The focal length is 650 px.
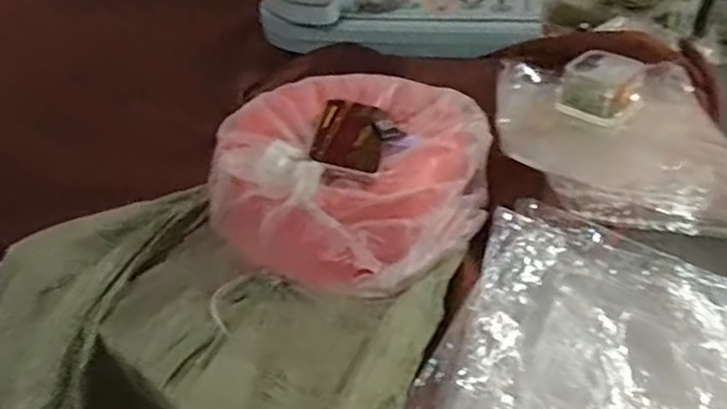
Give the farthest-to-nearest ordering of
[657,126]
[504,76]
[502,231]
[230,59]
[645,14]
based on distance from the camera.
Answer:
[645,14] > [230,59] > [504,76] > [657,126] > [502,231]

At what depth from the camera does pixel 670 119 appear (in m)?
0.922

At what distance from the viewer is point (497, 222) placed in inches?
25.58

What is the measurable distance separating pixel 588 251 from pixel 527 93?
0.401m

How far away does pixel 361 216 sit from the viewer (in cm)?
64.2

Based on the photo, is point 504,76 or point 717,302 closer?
point 717,302

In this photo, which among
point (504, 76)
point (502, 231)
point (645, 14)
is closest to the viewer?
point (502, 231)

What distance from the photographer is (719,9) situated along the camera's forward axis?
2263 millimetres

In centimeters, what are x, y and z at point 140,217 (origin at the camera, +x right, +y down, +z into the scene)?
(-27.1, 1.5, 78.0)

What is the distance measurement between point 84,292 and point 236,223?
179mm

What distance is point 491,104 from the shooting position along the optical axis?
0.973m

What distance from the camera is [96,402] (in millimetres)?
742

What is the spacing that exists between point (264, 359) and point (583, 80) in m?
0.619

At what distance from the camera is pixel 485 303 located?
0.614 metres

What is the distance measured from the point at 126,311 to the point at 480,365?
0.373m

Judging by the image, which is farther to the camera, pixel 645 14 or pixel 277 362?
pixel 645 14

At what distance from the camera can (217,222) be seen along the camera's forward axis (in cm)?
70.7

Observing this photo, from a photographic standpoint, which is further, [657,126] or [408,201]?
[657,126]

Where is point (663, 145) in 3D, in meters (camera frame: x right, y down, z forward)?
(0.395, -0.078, 0.873)

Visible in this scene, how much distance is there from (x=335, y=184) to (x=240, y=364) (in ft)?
0.648

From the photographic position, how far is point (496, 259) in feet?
2.081

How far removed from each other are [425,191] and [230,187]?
199 millimetres

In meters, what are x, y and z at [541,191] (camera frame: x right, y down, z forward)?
(0.194, -0.014, 0.715)
